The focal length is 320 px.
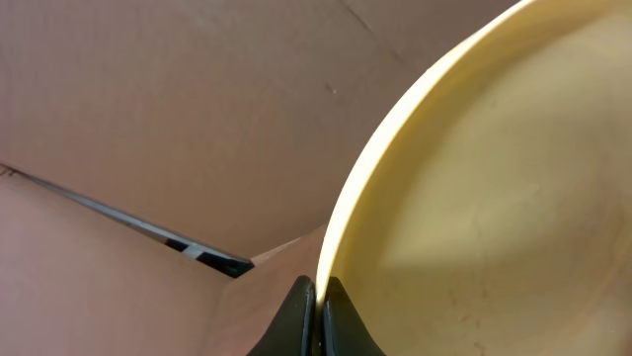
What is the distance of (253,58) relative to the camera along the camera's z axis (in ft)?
1.527

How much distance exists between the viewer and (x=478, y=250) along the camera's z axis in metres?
0.127

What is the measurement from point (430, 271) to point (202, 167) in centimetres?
60.6

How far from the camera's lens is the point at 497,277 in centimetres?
13.3

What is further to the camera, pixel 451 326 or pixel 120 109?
pixel 120 109

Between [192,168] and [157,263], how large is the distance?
0.432 metres

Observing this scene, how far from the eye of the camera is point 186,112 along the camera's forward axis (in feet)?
1.794

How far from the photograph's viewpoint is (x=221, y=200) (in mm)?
741

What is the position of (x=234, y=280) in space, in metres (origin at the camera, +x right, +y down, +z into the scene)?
(-0.258, 0.316, 0.998)

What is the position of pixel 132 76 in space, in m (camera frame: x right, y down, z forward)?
(-0.291, -0.161, 0.501)

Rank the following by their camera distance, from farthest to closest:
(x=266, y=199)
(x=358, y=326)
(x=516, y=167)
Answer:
1. (x=266, y=199)
2. (x=516, y=167)
3. (x=358, y=326)

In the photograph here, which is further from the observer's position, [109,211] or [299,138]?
[109,211]

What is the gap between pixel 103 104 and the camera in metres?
0.548

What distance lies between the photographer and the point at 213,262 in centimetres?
101.7

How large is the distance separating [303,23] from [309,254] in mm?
483

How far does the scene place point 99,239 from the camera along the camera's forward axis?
872 mm

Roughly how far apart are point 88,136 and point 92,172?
5.05 inches

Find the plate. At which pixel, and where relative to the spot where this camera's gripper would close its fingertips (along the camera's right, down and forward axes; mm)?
(494,199), offset (70, -26, 28)
